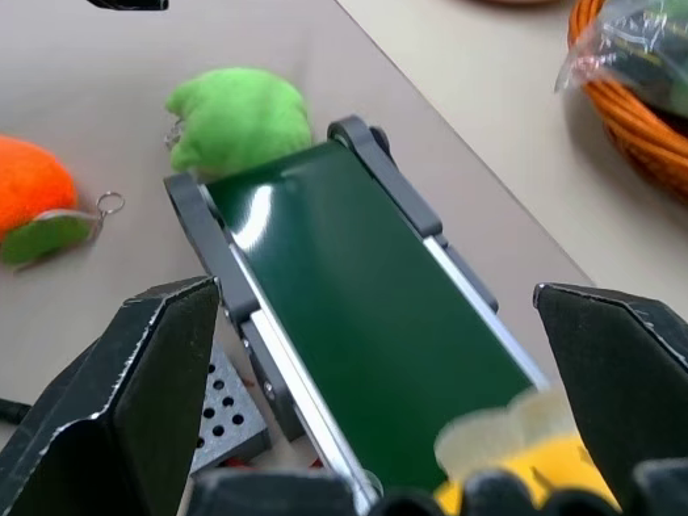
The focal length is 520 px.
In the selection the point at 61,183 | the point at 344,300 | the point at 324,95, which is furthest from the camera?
the point at 324,95

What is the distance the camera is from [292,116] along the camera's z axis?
334mm

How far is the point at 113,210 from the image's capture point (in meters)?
0.335

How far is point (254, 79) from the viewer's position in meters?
0.333

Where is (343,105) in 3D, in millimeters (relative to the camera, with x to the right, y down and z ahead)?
(0, -116, 398)

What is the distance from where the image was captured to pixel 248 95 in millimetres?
326

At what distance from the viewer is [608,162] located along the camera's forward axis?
38.2cm

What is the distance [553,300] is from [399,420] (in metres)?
0.125

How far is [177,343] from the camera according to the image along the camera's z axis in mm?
77

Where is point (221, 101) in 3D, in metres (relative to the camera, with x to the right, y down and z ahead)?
(-0.076, -0.096, 0.320)

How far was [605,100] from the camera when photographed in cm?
32.9

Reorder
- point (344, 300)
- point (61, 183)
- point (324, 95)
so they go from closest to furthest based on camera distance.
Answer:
point (344, 300), point (61, 183), point (324, 95)

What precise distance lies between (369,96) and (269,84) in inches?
3.91

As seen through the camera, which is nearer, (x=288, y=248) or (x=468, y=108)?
(x=288, y=248)

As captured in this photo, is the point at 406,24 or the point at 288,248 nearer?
the point at 288,248

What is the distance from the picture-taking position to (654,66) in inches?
12.59

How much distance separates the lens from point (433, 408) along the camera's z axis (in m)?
0.210

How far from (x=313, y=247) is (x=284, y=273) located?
0.021 m

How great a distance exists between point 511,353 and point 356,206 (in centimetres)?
10.7

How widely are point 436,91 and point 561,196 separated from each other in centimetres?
13.1

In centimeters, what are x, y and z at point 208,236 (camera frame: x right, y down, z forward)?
(-6.6, -1.0, 25.1)

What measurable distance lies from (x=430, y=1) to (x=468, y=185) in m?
0.226
